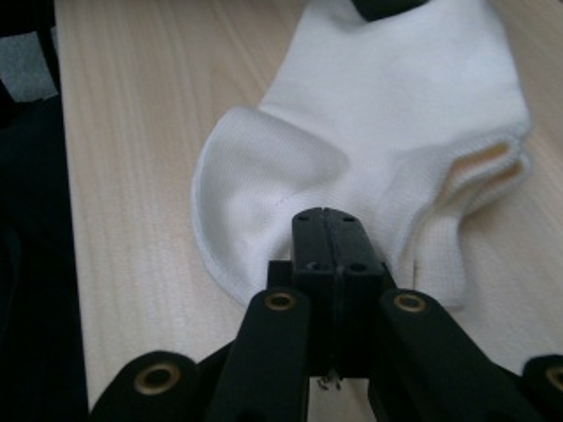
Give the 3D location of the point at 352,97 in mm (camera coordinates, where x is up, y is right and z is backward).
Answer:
(39, 25, -133)

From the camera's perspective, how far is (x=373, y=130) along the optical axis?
0.403 feet

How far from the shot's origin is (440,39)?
12.8 centimetres

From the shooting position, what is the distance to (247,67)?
162 mm

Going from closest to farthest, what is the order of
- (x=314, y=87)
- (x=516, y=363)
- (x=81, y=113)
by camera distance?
(x=516, y=363), (x=314, y=87), (x=81, y=113)

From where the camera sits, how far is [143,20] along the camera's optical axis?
7.53 inches

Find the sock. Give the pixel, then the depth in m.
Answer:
(387,113), 0.124 m

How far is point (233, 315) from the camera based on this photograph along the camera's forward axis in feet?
0.370

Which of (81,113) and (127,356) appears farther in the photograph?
(81,113)

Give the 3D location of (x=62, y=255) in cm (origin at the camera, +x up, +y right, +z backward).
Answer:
(-2.7, -13.0, -22.7)

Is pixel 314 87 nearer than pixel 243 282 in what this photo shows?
No

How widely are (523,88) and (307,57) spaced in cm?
8.0

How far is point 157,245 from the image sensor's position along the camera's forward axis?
0.131m

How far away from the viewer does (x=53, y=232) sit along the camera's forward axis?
23.2 centimetres

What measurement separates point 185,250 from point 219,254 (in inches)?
0.97

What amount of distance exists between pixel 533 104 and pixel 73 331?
0.775 ft

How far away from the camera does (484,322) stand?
0.336 feet

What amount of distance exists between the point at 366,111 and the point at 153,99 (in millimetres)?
92
